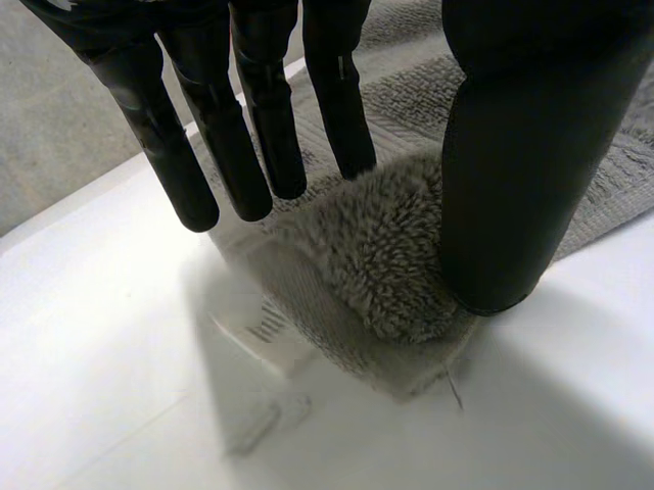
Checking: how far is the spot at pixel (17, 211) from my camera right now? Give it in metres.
0.550
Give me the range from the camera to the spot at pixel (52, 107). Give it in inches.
20.6
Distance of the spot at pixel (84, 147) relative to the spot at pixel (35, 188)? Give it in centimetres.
8.7
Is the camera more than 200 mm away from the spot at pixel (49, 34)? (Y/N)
Y.
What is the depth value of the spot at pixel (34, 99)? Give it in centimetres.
51.3
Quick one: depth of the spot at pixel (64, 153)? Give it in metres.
0.548
